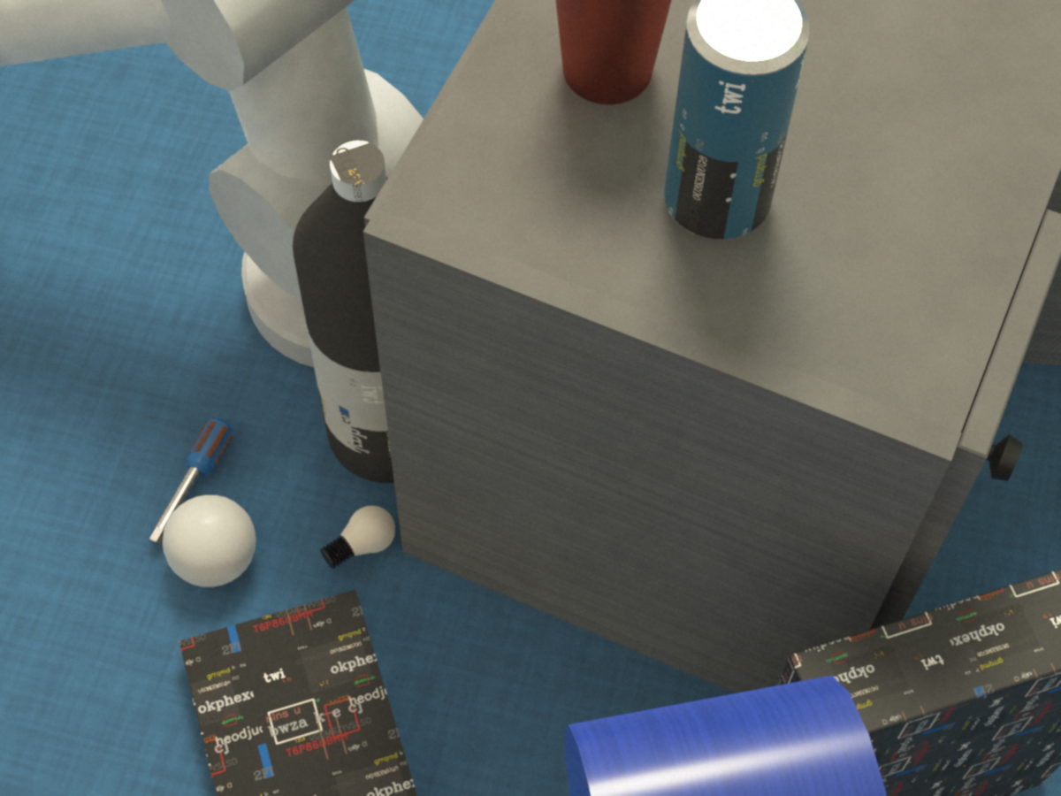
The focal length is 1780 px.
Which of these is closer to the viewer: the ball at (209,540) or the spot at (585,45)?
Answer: The spot at (585,45).
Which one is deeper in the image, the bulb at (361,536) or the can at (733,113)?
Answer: The bulb.
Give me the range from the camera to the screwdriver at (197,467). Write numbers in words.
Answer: Forty-eight inches.
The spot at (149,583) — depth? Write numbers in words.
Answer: Forty-seven inches.
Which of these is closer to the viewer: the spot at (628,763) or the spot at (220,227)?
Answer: The spot at (628,763).
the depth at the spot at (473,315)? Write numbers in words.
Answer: Thirty-five inches.
